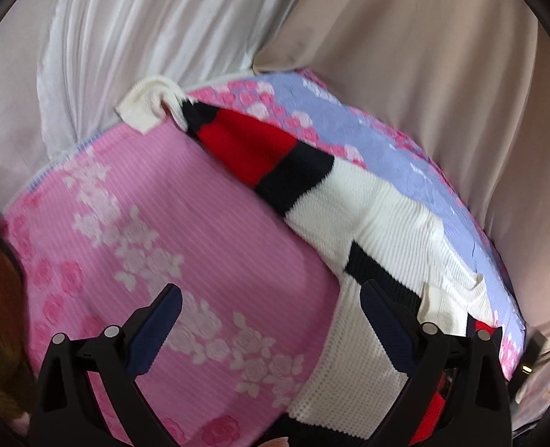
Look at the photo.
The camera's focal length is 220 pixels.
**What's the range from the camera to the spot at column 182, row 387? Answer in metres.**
0.147 m

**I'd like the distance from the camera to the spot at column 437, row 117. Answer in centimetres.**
39.1 cm

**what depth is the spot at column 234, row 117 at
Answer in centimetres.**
27.5 cm

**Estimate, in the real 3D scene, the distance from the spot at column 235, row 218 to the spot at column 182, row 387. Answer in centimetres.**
18.1 cm

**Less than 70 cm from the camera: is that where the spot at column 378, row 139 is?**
Yes

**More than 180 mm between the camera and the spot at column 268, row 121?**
Yes

